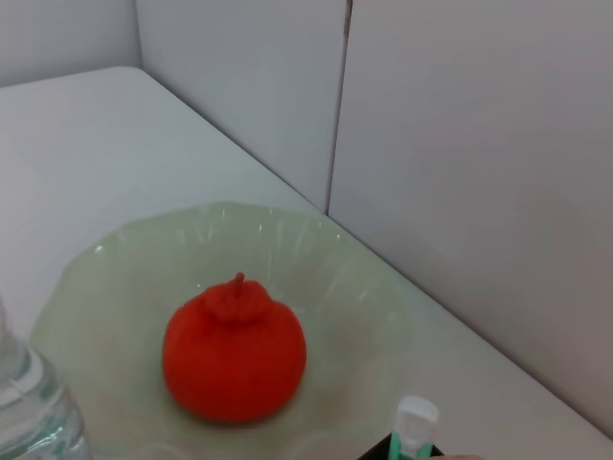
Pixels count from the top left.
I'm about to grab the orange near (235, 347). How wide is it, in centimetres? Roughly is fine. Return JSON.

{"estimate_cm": 8}

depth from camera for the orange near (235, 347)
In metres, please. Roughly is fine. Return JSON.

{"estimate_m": 0.33}

